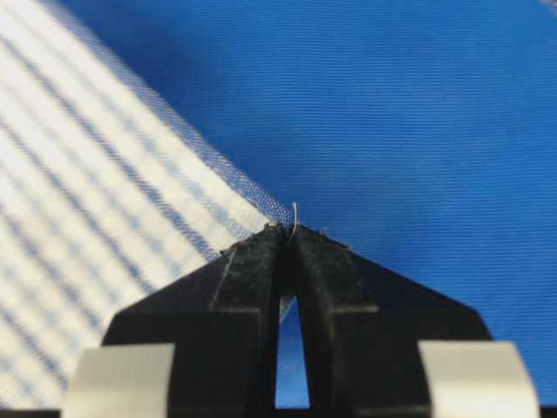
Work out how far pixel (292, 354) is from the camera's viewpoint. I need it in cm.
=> Approximately 21.7 cm.
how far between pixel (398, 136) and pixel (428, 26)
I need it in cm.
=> Approximately 5.4 cm.
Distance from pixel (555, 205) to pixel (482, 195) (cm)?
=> Approximately 2.9 cm.
